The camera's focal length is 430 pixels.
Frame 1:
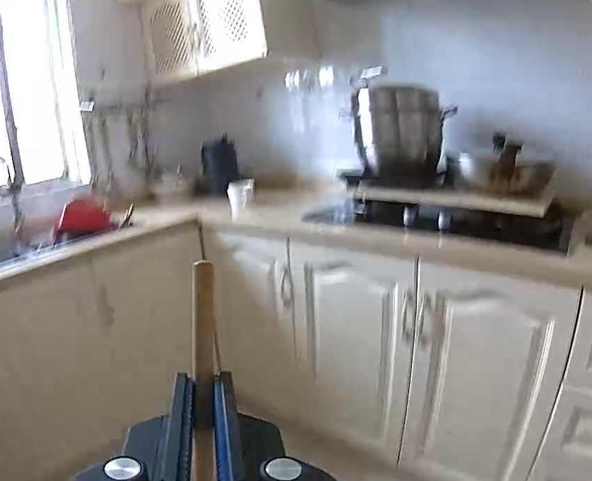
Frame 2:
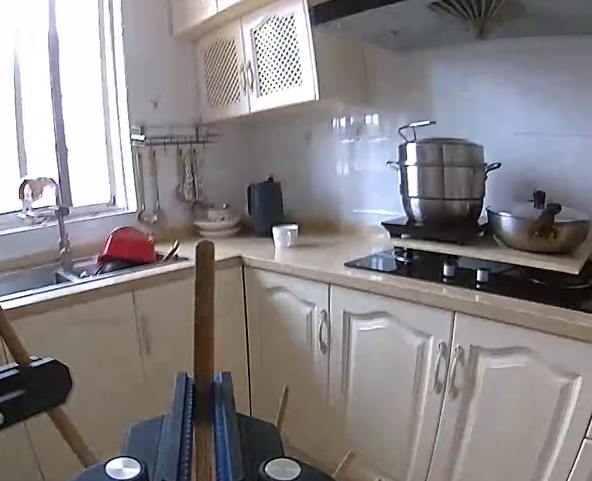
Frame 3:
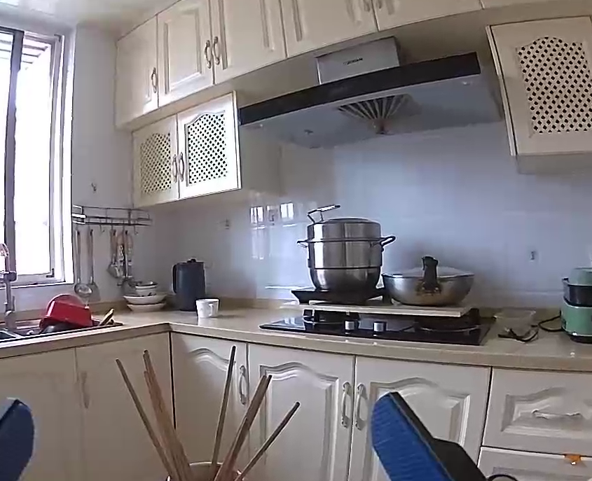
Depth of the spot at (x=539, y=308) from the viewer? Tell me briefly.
It's roughly 144 cm from the lens.

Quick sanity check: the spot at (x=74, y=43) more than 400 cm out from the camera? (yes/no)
No

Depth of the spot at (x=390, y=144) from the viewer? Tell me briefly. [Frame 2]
Depth: 170 cm.

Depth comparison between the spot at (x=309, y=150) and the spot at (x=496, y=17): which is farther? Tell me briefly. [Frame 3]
The spot at (x=309, y=150) is the farther one.

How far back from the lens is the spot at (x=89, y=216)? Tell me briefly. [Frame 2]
164 cm from the camera.

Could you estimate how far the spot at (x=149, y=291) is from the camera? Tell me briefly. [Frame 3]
The depth is 198 cm.

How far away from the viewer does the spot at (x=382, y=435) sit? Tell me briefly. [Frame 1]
Approximately 122 cm.

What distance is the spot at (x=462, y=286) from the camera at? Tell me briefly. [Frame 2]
The depth is 104 cm.

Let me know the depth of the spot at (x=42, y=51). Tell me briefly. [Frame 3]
I'd estimate 187 cm.

